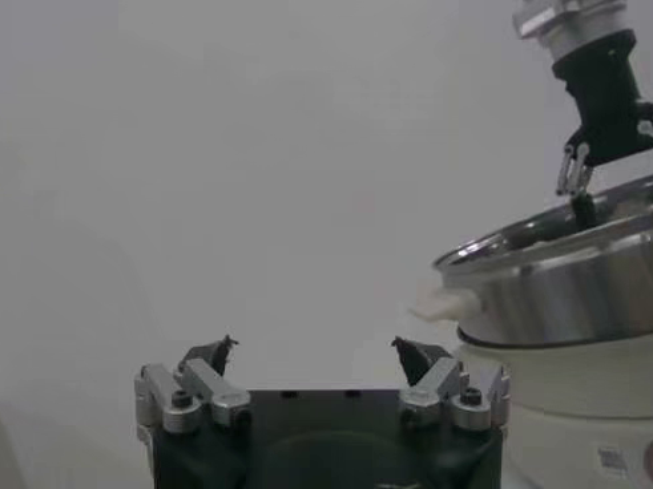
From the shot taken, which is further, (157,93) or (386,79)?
(386,79)

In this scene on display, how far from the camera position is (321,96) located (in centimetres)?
71.1

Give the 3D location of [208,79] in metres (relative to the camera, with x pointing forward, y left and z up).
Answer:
(0.670, 0.185, 0.258)

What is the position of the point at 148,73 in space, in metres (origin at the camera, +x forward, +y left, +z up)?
(0.649, 0.274, 0.262)

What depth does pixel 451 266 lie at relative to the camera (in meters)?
0.368

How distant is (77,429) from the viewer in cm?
62.8

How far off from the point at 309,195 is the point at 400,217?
0.520 ft

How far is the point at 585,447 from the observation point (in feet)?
1.006

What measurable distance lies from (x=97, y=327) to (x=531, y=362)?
0.585 metres

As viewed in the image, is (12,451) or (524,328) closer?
(524,328)

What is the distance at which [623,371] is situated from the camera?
0.923 ft

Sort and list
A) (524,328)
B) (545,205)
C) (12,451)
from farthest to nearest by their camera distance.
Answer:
(545,205) → (12,451) → (524,328)

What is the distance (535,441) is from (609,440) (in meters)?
0.055

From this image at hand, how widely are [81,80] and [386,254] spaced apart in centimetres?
54.6

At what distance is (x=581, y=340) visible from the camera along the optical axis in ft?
0.952

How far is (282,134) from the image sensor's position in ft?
2.284

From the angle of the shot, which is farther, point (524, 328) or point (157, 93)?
point (157, 93)

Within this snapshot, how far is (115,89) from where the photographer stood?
0.640 m

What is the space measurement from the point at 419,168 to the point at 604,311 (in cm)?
49.8

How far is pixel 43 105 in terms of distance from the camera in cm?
61.9

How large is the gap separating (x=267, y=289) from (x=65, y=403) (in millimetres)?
350

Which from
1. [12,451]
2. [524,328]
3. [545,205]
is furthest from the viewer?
[545,205]

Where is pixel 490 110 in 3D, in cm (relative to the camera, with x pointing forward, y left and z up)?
(77.5, -27.9, 22.9)
